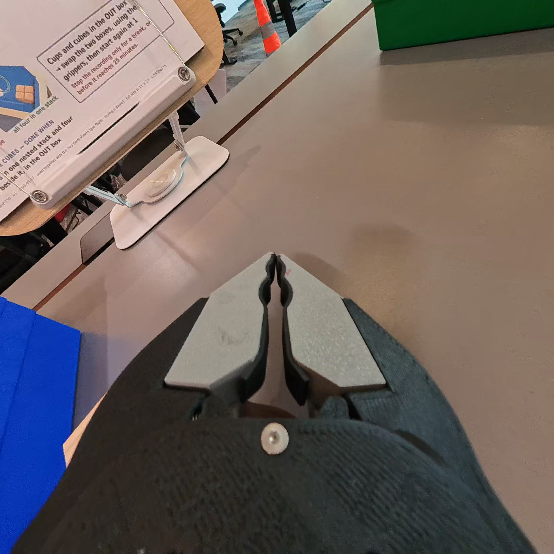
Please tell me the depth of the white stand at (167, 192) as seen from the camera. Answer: About 366 mm
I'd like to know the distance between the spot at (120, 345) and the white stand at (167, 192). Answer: About 239 mm
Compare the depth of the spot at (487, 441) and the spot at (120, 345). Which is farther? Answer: The spot at (120, 345)
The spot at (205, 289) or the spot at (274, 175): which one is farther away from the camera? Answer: The spot at (274, 175)
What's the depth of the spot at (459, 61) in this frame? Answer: About 247 mm
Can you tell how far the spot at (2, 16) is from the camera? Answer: About 195 mm
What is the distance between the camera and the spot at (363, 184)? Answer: About 218 mm
